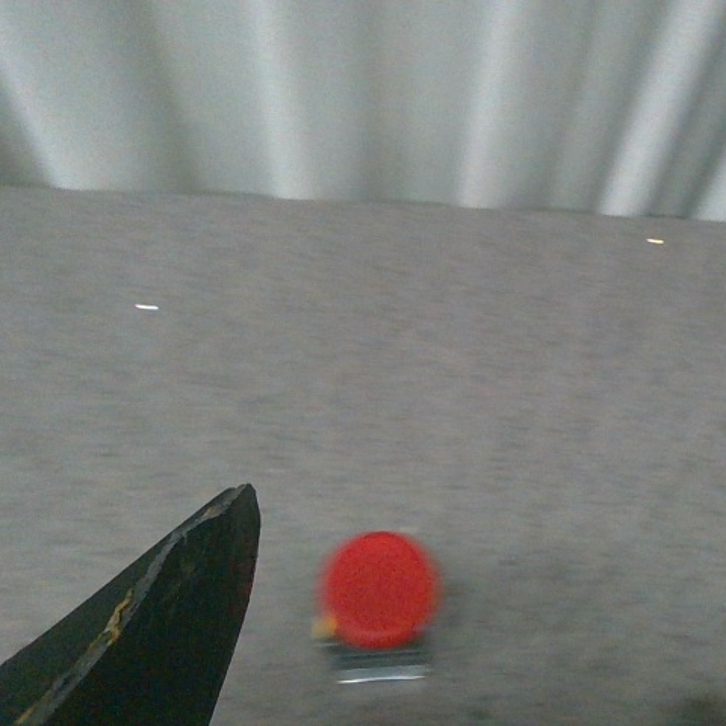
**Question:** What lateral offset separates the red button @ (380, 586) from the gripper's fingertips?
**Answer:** 0.029 m to the left

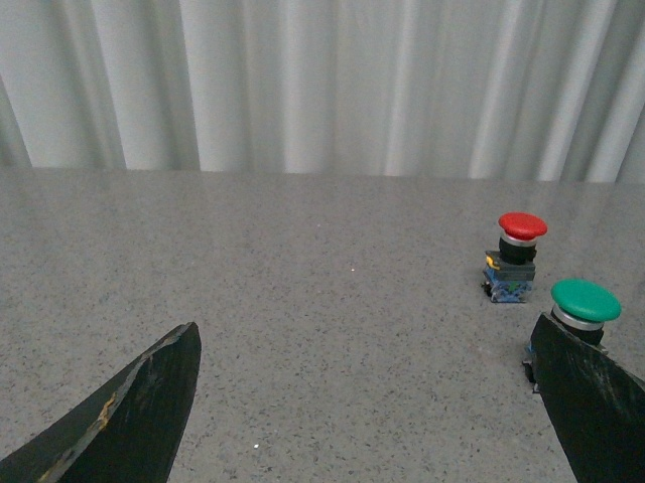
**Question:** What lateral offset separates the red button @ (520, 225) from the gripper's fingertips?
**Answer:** 0.156 m to the right

